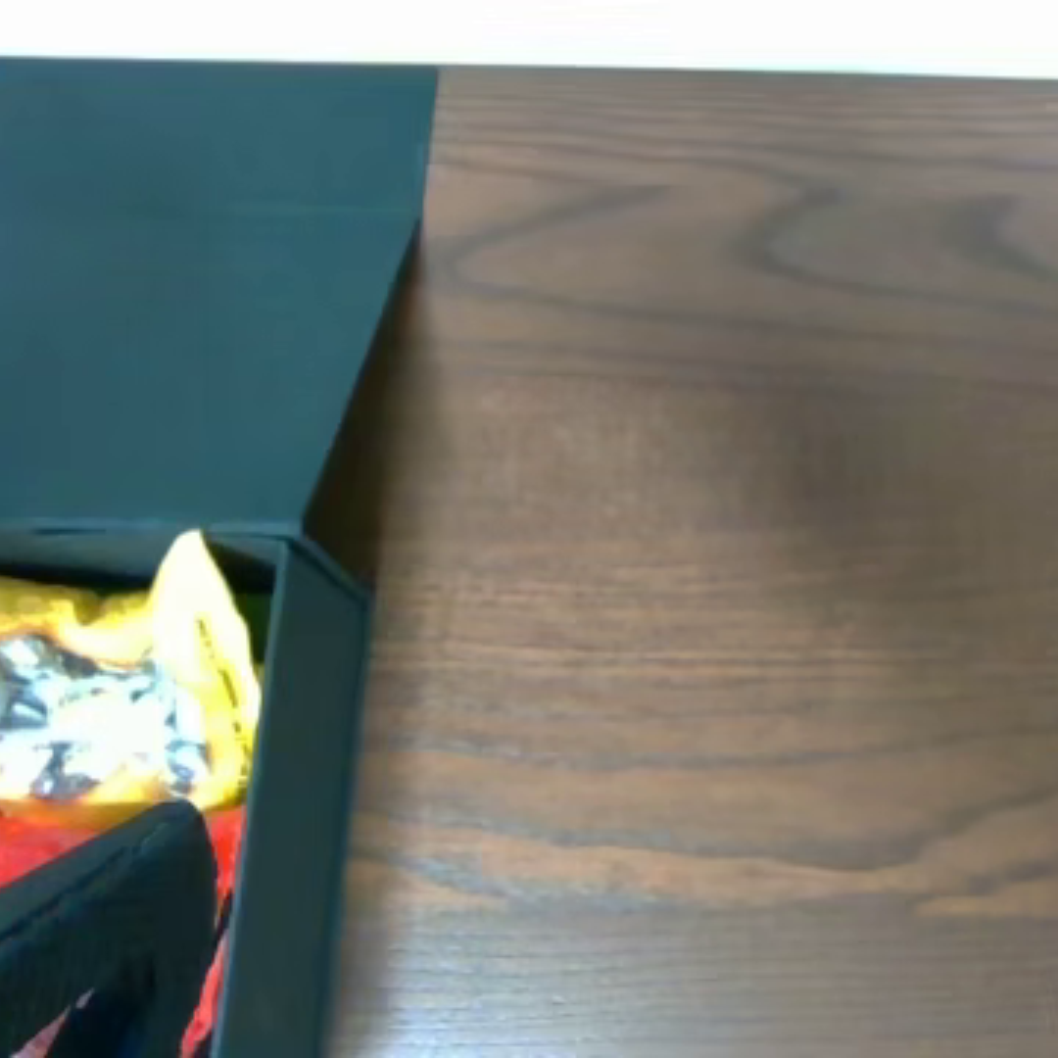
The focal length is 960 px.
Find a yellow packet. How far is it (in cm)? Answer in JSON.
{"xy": [45, 695], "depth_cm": 28.5}
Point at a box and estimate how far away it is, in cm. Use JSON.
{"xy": [60, 398], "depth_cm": 31.1}
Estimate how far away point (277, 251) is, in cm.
37.6
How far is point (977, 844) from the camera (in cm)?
32.8
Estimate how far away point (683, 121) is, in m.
0.418
